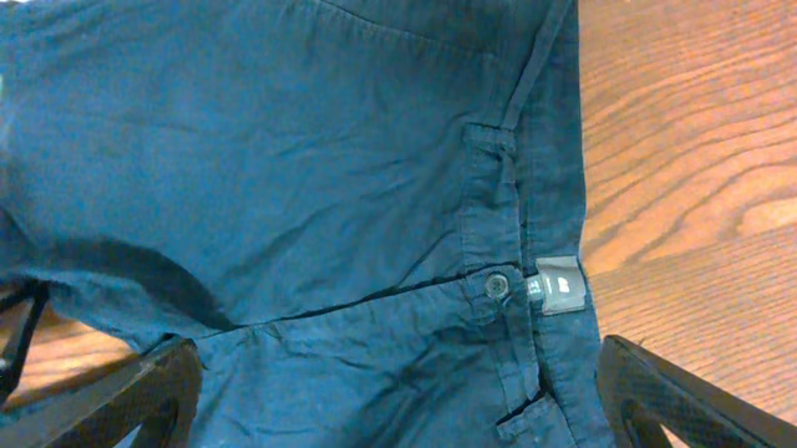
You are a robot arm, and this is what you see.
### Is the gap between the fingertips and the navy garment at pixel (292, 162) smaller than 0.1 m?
No

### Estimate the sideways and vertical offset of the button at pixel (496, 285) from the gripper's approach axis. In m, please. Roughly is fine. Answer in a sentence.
The gripper should go 0.07 m right and 0.09 m down.

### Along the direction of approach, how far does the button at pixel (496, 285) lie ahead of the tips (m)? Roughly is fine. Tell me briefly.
About 0.18 m, forward only.

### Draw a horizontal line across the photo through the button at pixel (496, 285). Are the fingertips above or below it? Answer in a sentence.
In the photo, the fingertips are below the button at pixel (496, 285).

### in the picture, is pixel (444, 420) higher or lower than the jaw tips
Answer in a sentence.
In the picture, pixel (444, 420) appears lower than the jaw tips.

